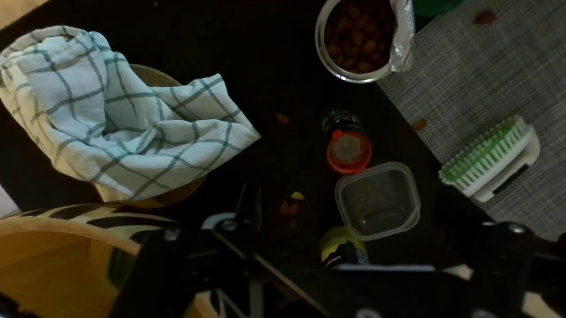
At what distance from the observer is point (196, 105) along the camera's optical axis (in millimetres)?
348

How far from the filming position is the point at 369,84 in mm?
362

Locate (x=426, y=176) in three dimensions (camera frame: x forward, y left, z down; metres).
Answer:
(0.396, -0.173, 0.019)

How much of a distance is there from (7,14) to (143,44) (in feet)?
0.512

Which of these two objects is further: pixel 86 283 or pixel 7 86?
pixel 86 283

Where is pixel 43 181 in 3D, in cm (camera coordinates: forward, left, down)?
(43.7, 32.5, 2.9)

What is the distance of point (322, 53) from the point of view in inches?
11.74

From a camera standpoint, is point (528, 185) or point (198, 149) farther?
point (528, 185)

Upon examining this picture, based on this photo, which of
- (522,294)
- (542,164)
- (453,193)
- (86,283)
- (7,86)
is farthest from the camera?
(86,283)

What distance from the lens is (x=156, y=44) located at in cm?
36.4

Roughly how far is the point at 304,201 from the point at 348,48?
19.6 centimetres

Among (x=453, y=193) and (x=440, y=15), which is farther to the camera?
(x=440, y=15)

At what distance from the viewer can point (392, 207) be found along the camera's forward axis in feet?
1.327

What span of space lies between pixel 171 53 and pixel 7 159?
0.275 metres

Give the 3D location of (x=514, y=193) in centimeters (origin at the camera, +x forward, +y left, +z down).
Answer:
(39.4, -27.8, 4.0)

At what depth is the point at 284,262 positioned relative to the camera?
0.089 meters

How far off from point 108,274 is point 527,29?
0.594 metres

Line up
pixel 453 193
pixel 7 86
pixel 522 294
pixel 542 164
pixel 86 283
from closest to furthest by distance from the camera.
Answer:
pixel 522 294 → pixel 453 193 → pixel 7 86 → pixel 542 164 → pixel 86 283

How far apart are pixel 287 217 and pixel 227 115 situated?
0.160 metres

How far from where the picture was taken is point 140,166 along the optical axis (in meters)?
0.311

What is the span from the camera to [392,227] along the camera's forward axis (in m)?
0.406

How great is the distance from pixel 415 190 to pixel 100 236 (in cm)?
32.5

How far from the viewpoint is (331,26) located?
1.013ft
